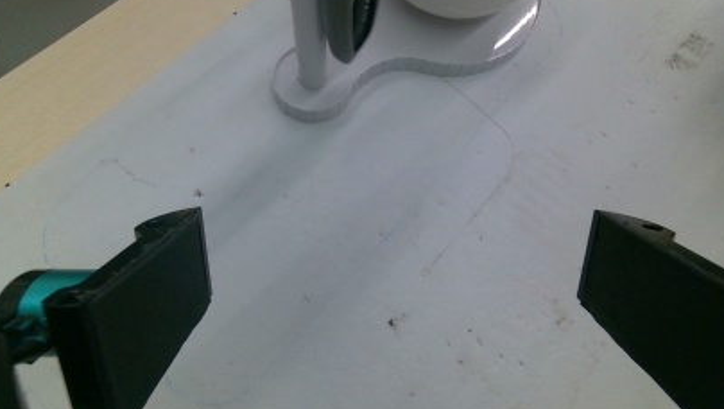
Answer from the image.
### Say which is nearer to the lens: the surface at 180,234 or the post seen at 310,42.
Going with the surface at 180,234.

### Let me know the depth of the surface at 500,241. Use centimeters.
Roughly 27.5 centimeters.

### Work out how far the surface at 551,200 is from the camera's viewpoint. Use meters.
Around 0.288 meters.

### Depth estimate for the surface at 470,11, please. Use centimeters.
I'd say 27.0 centimeters.

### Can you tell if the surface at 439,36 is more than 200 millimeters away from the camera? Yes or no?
yes

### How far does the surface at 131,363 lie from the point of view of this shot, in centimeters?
The surface at 131,363 sits about 6.4 centimeters away.

